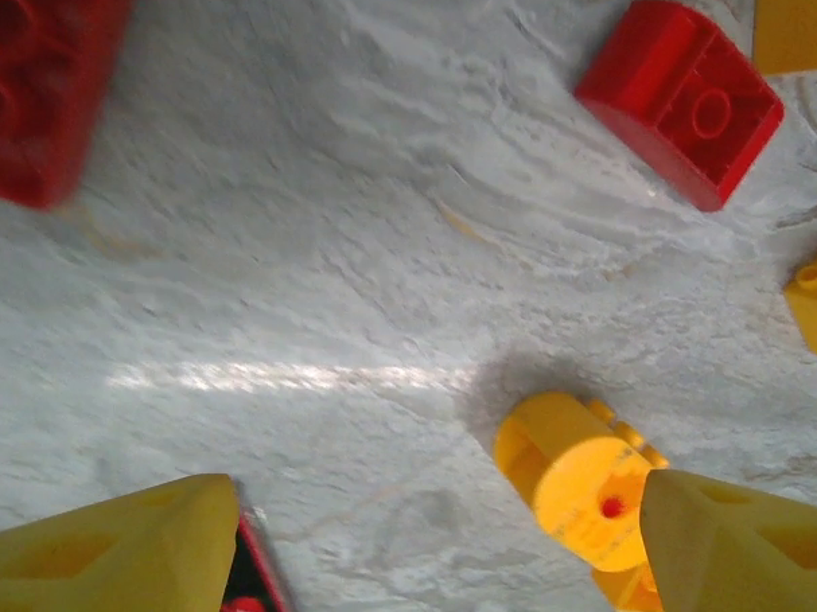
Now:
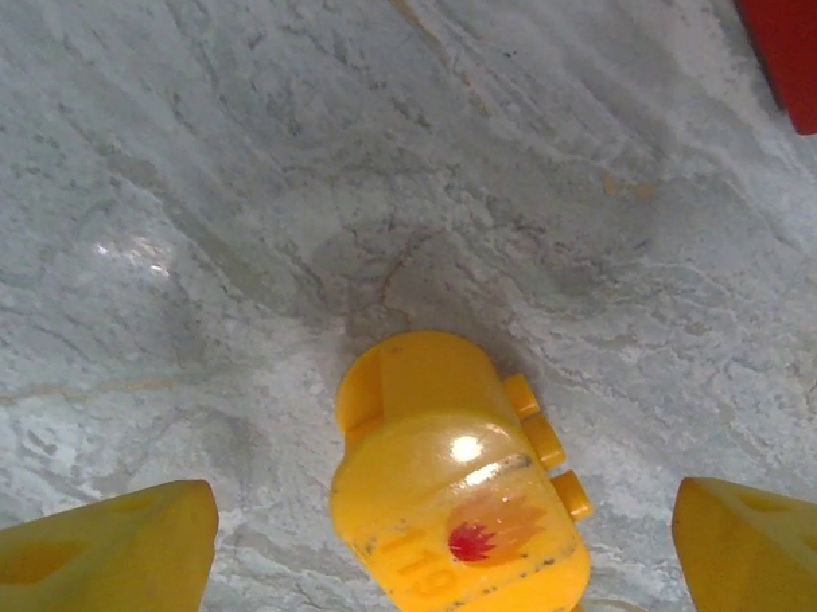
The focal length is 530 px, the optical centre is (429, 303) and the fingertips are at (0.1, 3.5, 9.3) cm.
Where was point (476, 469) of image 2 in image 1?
[604, 466]
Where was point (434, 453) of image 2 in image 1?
[580, 467]
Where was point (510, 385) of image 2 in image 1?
[593, 407]
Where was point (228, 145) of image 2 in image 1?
[399, 343]
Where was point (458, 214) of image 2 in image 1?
[531, 326]
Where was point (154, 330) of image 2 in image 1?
[381, 459]
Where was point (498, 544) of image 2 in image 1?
[627, 501]
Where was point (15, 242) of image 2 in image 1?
[295, 442]
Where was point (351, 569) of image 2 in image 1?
[528, 555]
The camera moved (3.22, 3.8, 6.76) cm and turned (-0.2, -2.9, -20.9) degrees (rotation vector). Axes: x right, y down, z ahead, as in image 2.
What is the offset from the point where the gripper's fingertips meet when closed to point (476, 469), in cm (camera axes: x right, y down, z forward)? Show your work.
In image 1: (604, 466)
Lens distortion: small
With the camera's turn undone = (604, 466) rotated by (0.2, 2.9, 20.9) degrees = (563, 524)
Parallax in x = 563 - 476 = 87 px
Pixels from centre = 563 - 429 = 134 px
Depth = (focal length * move right - pixels from centre * move ahead) / parallax = (530 * 3.22 - 134 * 6.76) / 87 = (1706.6 - 905.84) / 87 = 800.76 / 87 = 9.2 cm
Right of the camera = (x - centre x) * depth / focal length = (476 - 429) * 9.2 / 530 = 0.8 cm
Down from the camera = (y - centre y) * depth / focal length = (469 - 303) * 9.2 / 530 = 2.9 cm
Offset = (right, down, depth) - fingertips = (0.8, 2.9, 9.2) - (0.1, 3.5, 9.3) = (0.7, -0.6, -0.1) cm
Between the fingers? yes
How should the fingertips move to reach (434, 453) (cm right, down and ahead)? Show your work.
In image 1: (580, 467)
Lens distortion: small
With the camera's turn undone = (580, 467) rotated by (0.2, 2.9, 20.9) degrees = (539, 516)
Parallax in x = 539 - 434 = 105 px
Pixels from centre = 539 - 429 = 110 px
Depth = (focal length * move right - pixels from centre * move ahead) / parallax = (530 * 3.22 - 110 * 6.76) / 105 = (1706.6 - 743.6) / 105 = 963 / 105 = 9.2 cm
Right of the camera = (x - centre x) * depth / focal length = (434 - 429) * 9.2 / 530 = 0.1 cm
Down from the camera = (y - centre y) * depth / focal length = (453 - 303) * 9.2 / 530 = 2.6 cm
Offset = (right, down, depth) - fingertips = (0.1, 2.6, 9.2) - (0.1, 3.5, 9.3) = (0.0, -0.9, -0.1) cm
Between the fingers? yes
